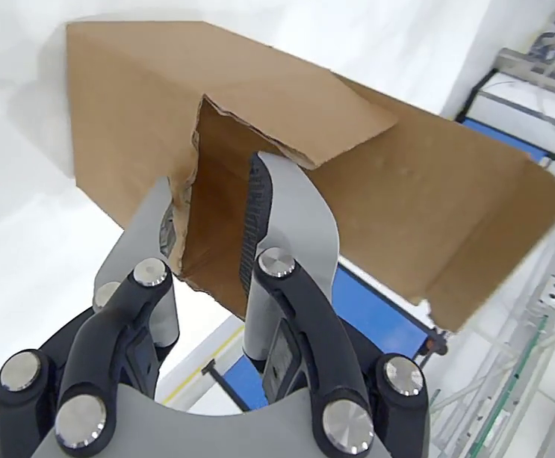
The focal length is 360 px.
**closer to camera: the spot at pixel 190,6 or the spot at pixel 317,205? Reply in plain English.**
The spot at pixel 317,205, I think.

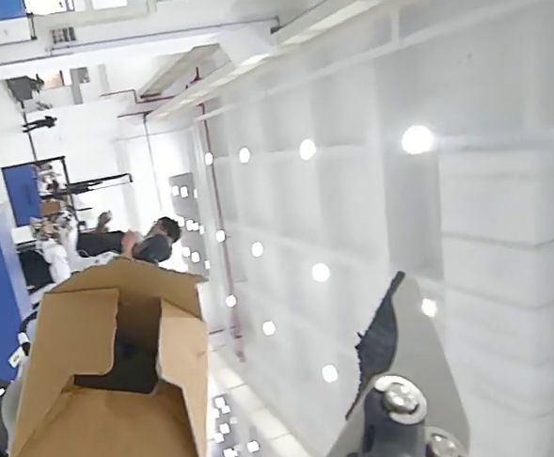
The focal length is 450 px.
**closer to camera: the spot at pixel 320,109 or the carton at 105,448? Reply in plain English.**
The carton at 105,448, I think.

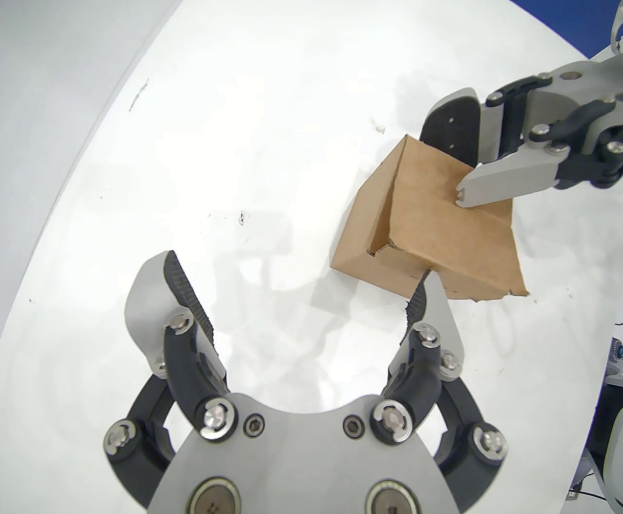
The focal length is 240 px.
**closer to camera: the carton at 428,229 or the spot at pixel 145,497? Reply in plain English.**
The spot at pixel 145,497, I think.

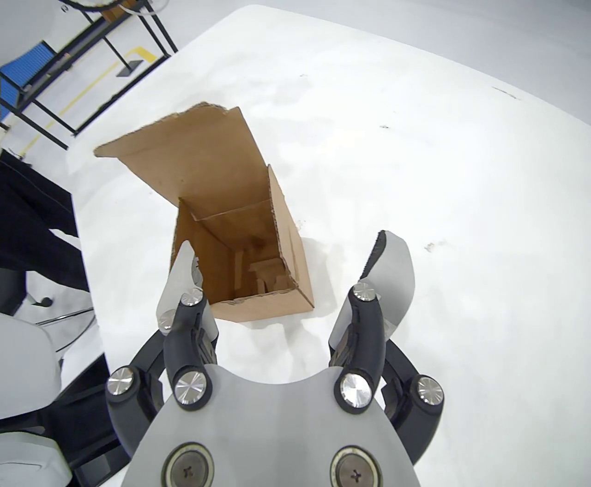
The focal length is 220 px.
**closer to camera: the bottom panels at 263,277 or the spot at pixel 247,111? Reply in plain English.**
The bottom panels at 263,277, I think.

